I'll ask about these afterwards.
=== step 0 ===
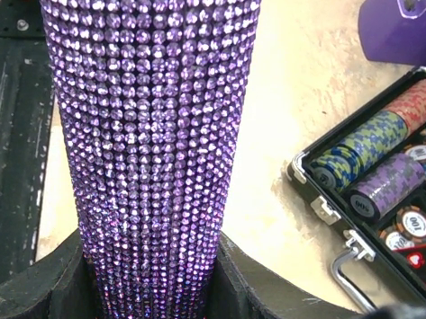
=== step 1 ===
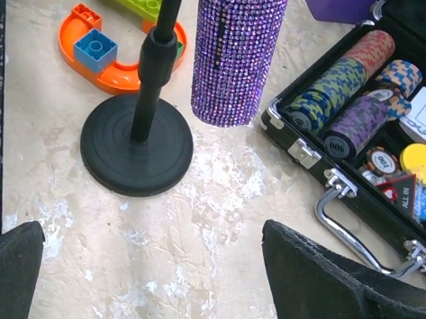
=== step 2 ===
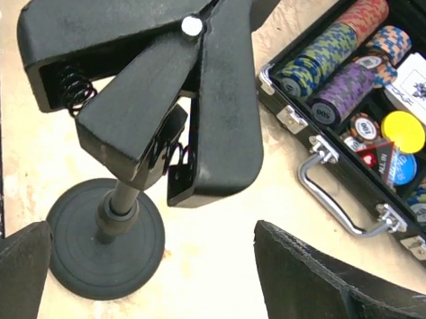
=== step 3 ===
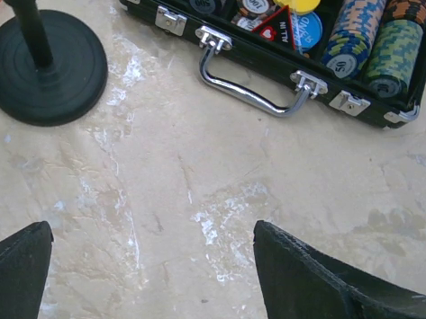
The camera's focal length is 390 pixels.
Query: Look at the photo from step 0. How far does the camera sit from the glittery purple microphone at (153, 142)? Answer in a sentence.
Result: The glittery purple microphone at (153, 142) appears at a camera distance of 7.1 centimeters.
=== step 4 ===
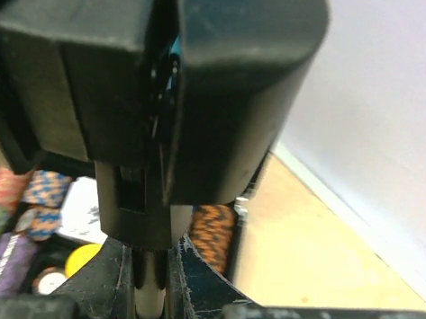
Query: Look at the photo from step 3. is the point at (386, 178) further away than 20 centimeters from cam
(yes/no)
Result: Yes
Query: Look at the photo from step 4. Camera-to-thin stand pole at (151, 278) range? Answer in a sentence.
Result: The depth of the thin stand pole at (151, 278) is 8.7 centimeters.
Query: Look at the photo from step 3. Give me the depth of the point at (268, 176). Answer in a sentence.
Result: The point at (268, 176) lies at roughly 36.9 centimeters from the camera.
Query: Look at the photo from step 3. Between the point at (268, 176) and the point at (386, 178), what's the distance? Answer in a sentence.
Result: In the real scene, the point at (268, 176) and the point at (386, 178) are separated by 11.8 centimeters, point to point.
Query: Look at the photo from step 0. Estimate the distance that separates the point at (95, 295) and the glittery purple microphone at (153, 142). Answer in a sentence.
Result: The 3D distance between the point at (95, 295) and the glittery purple microphone at (153, 142) comes to 5.6 centimeters.
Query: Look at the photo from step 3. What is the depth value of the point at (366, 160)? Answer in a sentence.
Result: Measured from the camera, the point at (366, 160) is 40.0 centimeters away.
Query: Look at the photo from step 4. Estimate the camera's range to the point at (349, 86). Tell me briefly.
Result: The point at (349, 86) sits 45.2 centimeters from the camera.
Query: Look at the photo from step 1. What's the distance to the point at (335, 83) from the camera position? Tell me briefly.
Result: The point at (335, 83) sits 42.7 centimeters from the camera.
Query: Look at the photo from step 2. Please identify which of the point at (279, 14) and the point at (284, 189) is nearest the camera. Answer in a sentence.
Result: Of the point at (279, 14) and the point at (284, 189), nearest the camera position is the point at (284, 189).
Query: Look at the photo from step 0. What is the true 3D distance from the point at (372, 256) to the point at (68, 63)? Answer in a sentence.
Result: The 3D distance between the point at (372, 256) and the point at (68, 63) comes to 37.3 centimeters.
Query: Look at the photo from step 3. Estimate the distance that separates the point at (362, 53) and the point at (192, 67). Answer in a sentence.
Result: Between the point at (362, 53) and the point at (192, 67), the distance is 15.7 centimeters.
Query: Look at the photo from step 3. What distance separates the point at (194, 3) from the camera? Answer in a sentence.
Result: In camera coordinates, the point at (194, 3) has a depth of 37.7 centimeters.
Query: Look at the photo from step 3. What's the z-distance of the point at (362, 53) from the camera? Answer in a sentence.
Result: The distance from the camera to the point at (362, 53) is 38.8 centimeters.
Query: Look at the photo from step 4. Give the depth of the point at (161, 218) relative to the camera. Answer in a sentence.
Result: The point at (161, 218) has a depth from the camera of 8.4 centimeters.
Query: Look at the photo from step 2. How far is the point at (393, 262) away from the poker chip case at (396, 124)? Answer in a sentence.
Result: The 3D distance between the point at (393, 262) and the poker chip case at (396, 124) comes to 15.0 centimeters.
